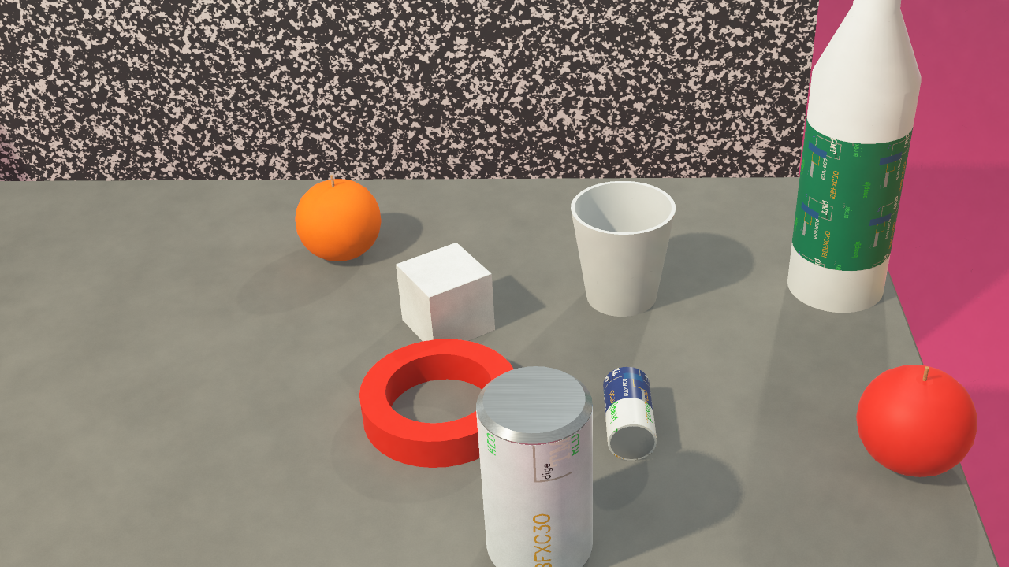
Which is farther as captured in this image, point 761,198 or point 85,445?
point 761,198

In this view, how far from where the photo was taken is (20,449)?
2.642ft

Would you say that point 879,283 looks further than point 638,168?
No

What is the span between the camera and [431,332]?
0.864 m

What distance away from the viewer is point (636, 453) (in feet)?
2.507

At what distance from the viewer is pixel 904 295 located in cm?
203.7

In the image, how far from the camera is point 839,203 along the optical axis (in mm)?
842

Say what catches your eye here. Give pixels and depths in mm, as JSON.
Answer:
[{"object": "battery", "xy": [629, 413], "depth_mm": 758}, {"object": "cube", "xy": [446, 295], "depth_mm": 851}]

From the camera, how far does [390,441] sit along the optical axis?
77.0 cm

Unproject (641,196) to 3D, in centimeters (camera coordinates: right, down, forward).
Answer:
(11.0, -7.0, 90.9)

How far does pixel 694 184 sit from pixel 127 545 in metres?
0.605

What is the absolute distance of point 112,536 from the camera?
732 mm

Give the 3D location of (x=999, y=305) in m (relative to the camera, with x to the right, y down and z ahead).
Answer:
(0.876, 0.038, 2.001)

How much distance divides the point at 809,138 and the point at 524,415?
35.4 cm

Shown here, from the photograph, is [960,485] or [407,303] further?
[407,303]

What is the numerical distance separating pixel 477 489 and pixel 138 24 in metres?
0.874

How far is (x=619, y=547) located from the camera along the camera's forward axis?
0.705m

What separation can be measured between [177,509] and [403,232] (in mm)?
358
